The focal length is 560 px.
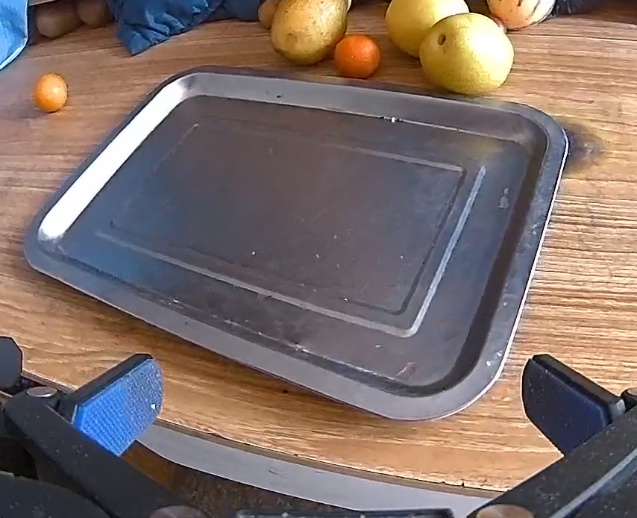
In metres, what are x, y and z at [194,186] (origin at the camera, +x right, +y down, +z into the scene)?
(-0.079, -0.045, 0.345)

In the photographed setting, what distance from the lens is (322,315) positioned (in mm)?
265

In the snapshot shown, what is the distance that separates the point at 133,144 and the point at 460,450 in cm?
30.7

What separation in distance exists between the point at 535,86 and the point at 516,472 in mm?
250

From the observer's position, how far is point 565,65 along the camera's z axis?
343mm

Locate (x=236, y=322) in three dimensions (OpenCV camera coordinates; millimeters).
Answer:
(-40, 31, 273)

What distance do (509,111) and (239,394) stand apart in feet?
0.708

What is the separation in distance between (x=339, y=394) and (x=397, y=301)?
5.9 centimetres

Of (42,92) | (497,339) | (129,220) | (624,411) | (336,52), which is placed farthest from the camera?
(42,92)

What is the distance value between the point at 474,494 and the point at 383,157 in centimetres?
19.6

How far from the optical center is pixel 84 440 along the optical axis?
0.245 feet

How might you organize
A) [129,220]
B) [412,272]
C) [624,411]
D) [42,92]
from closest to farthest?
[624,411], [412,272], [129,220], [42,92]

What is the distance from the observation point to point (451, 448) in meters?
0.210

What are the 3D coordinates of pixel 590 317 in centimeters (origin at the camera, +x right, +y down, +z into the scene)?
(12.2, 2.8, 22.9)

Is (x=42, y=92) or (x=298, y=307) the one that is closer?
(x=298, y=307)

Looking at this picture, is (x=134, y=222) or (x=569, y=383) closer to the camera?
(x=569, y=383)

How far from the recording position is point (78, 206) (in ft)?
1.175

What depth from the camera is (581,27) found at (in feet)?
1.211

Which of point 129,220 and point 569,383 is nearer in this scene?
point 569,383

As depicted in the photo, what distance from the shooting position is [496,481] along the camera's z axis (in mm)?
197

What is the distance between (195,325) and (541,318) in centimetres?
16.0

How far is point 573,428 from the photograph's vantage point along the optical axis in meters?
0.100

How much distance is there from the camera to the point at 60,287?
31.6cm
